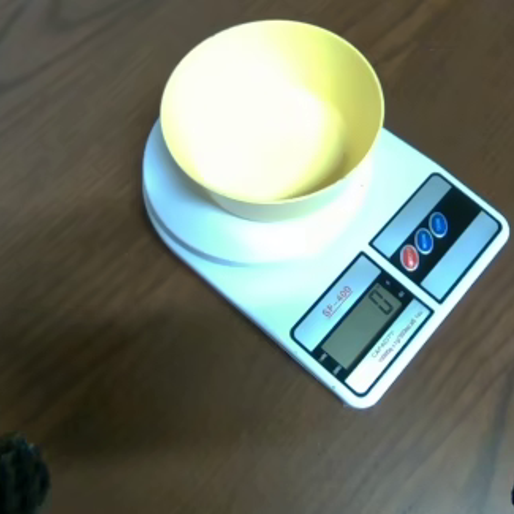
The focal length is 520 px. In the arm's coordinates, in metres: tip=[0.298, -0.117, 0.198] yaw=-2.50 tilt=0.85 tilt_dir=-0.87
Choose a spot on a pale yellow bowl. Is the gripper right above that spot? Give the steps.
Pale yellow bowl: pixel (271, 105)
Spot straight below the gripper: (303, 486)
Offset right in the picture ≈ -0.016 m
Offset up in the picture ≈ 0.217 m
Picture right, in the arm's axes = (cos(yaw), sin(yaw)) = (cos(-2.50), sin(-2.50)) = (-0.801, -0.598)
Picture up, in the arm's axes = (-sin(yaw), cos(yaw)) = (0.598, -0.801)
Move = offset right · picture right + offset up · picture up = -0.016 · (-0.801, -0.598) + 0.217 · (0.598, -0.801) = (0.143, -0.164) m
Goal = tip + move = (0.298, -0.117) + (0.143, -0.164) = (0.441, -0.281) m
Length of the move = √(0.143² + (-0.164)²) = 0.218 m
Lined up (within 0.02 m)? 0.218 ≥ 0.02, so no
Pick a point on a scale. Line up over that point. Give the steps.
Scale: pixel (348, 277)
Spot straight below the gripper: (303, 486)
Offset right in the picture ≈ 0.028 m
Offset up in the picture ≈ 0.114 m
Picture right, in the arm's axes = (cos(yaw), sin(yaw)) = (cos(-2.50), sin(-2.50)) = (-0.801, -0.598)
Picture up, in the arm's axes = (-sin(yaw), cos(yaw)) = (0.598, -0.801)
Move = offset right · picture right + offset up · picture up = 0.028 · (-0.801, -0.598) + 0.114 · (0.598, -0.801) = (0.046, -0.108) m
Goal = tip + move = (0.298, -0.117) + (0.046, -0.108) = (0.344, -0.225) m
Length of the move = √(0.046² + (-0.108)²) = 0.117 m
Already lined up (within 0.02 m)? 0.117 ≥ 0.02, so no
